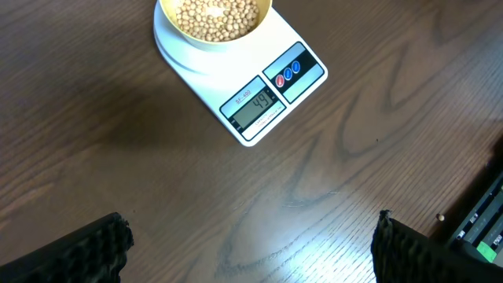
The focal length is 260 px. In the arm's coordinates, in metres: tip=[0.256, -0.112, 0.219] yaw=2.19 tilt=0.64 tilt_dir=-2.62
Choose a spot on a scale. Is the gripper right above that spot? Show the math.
Scale: pixel (235, 79)
Spot straight below the gripper: (237, 201)
Offset right in the image ≈ -0.007 m
Offset up in the image ≈ 0.150 m
Image right, in the arm's axes = (cos(yaw), sin(yaw)) = (cos(2.19), sin(2.19)) = (-0.580, 0.814)
Image up, in the arm's axes = (-sin(yaw), cos(yaw)) = (-0.814, -0.580)
Move = offset right × image right + offset up × image up = -0.007 × (-0.580, 0.814) + 0.150 × (-0.814, -0.580) = (-0.118, -0.093) m
New position = tip + move = (0.256, -0.112) + (-0.118, -0.093) = (0.138, -0.205) m
Length of the move = √((-0.118)² + (-0.093)²) = 0.150 m
Lined up (within 0.02 m)? 0.150 ≥ 0.02, so no
